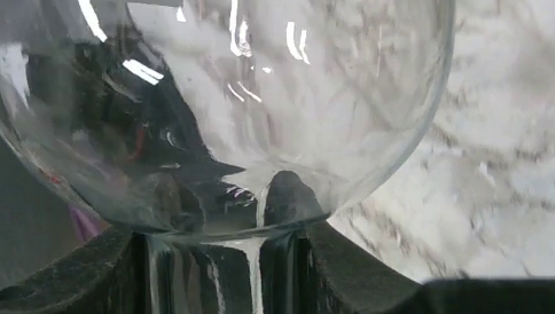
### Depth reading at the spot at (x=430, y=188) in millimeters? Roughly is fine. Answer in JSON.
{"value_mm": 363}

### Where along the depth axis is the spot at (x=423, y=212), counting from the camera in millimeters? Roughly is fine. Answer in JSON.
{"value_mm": 365}

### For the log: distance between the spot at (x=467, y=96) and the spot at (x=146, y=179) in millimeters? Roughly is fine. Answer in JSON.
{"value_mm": 308}

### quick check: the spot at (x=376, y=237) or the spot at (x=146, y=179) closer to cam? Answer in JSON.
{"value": "spot at (x=146, y=179)"}

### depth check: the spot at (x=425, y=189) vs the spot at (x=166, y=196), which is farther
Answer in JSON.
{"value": "spot at (x=425, y=189)"}

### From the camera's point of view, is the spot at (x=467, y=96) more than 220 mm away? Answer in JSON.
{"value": true}

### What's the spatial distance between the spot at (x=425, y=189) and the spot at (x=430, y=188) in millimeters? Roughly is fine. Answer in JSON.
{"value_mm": 3}

